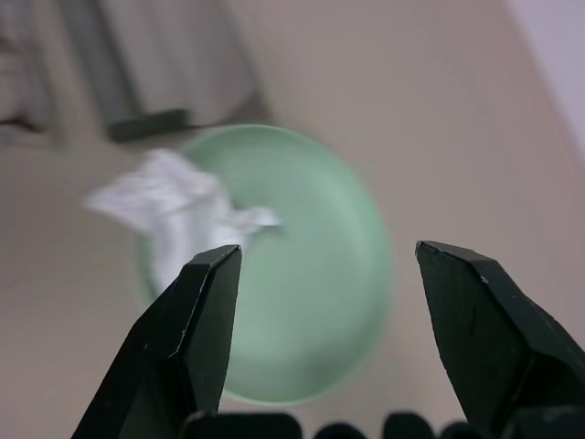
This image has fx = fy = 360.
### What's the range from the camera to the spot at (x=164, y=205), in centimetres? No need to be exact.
Close to 19 cm.

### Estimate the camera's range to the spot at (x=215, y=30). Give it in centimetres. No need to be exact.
Approximately 29 cm.

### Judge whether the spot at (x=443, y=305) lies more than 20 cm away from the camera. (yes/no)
No

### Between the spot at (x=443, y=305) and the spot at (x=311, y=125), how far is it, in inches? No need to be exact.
They're about 10 in apart.

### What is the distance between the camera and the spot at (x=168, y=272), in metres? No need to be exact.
Depth: 0.20 m.

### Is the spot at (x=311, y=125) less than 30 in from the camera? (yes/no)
Yes

